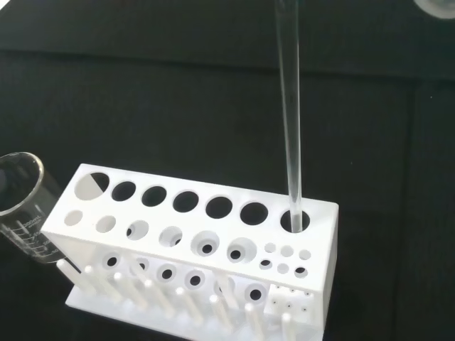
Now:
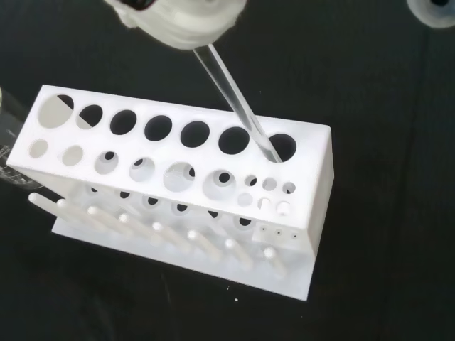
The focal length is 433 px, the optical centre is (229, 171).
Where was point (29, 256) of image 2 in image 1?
[39, 328]
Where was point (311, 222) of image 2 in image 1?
[325, 288]
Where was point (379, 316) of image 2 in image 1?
out of view
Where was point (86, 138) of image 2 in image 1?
[119, 208]
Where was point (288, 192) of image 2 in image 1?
[304, 258]
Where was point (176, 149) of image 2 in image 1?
[203, 219]
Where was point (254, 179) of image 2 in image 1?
[273, 247]
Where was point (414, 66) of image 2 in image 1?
[400, 166]
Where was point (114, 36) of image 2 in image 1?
[136, 132]
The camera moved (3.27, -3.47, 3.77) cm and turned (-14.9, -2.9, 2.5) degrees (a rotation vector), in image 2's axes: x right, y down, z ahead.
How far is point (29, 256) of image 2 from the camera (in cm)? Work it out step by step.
Same point in image 1: (39, 328)
Lens distortion: small
Corrected for the turn = (39, 328) rotated by (14.9, 2.9, -2.5) degrees = (79, 214)
Disparity in x = 79 − 29 = 50 px
Pixels from centre = 79 − 229 = -150 px
Depth = (focal length × move right − pixels from centre × move ahead) ÷ disparity = (433 × 3.27 − (-150) × 3.77) ÷ 50 = (1415.91 − (-565.5)) ÷ 50 = 1981.41 ÷ 50 = 39.6 cm
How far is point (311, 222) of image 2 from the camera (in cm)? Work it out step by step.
Same point in image 1: (325, 288)
Lens distortion: small
Corrected for the turn = (325, 288) rotated by (14.9, 2.9, -2.5) degrees = (347, 169)
Disparity in y = 169 − 222 = -53 px
Pixels from centre = 169 − 171 = -2 px
Depth = (focal length × move down − pixels from centre × move ahead) ÷ disparity = (433 × (-3.47) − (-2) × 3.77) ÷ (-53) = (-1502.51 − (-7.54)) ÷ (-53) = -1494.97 ÷ (-53) = 28.2 cm
